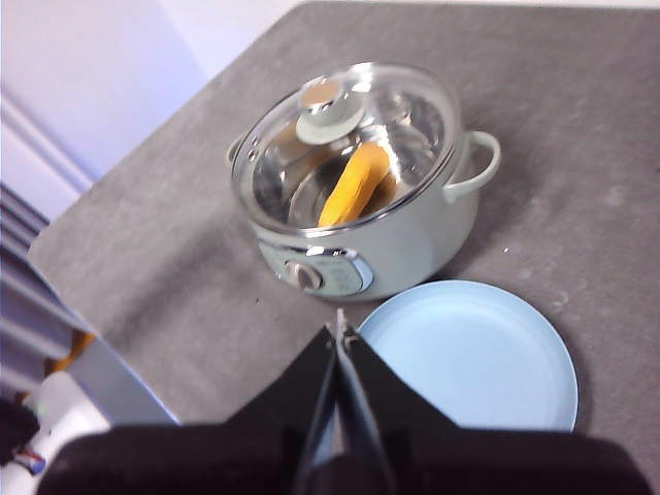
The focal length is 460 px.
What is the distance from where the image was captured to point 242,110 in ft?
2.72

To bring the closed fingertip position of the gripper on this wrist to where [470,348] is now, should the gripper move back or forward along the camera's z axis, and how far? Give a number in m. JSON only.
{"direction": "forward", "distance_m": 0.294}

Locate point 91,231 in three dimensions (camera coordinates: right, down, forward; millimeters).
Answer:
(-402, -24, 760)

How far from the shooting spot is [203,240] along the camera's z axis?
65.5 cm

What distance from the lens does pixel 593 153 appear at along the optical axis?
518mm

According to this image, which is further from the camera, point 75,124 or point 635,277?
point 75,124

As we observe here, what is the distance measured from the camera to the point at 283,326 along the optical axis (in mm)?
523

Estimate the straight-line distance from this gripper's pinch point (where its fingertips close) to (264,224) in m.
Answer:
0.31

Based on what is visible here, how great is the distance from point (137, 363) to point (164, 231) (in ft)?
0.70

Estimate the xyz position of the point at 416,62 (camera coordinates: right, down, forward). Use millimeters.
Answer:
(123, -291, 737)

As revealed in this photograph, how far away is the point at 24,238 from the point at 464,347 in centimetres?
140.0

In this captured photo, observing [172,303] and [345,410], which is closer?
[345,410]

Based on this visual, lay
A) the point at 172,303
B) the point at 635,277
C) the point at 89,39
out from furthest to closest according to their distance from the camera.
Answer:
1. the point at 89,39
2. the point at 172,303
3. the point at 635,277

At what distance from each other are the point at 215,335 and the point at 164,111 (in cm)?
122.6

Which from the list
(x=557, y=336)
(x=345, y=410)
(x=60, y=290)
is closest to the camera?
(x=345, y=410)

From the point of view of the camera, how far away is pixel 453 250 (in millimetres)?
464

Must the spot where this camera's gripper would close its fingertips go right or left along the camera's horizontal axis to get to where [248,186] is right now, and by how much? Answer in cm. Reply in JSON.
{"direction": "left", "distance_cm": 9.4}

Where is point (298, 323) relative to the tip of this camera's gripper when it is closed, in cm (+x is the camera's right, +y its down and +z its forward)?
(-4.4, 6.0, 38.5)

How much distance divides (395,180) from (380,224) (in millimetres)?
167

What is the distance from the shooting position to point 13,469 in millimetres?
519

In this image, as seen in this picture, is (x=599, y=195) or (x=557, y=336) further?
(x=599, y=195)

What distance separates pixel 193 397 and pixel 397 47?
62.2 centimetres

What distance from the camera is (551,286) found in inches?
17.47

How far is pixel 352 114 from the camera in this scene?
43.7 cm

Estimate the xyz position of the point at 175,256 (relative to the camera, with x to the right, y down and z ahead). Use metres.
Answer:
(-0.228, 0.014, 0.655)

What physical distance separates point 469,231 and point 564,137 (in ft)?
0.59

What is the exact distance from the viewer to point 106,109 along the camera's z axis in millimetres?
1426
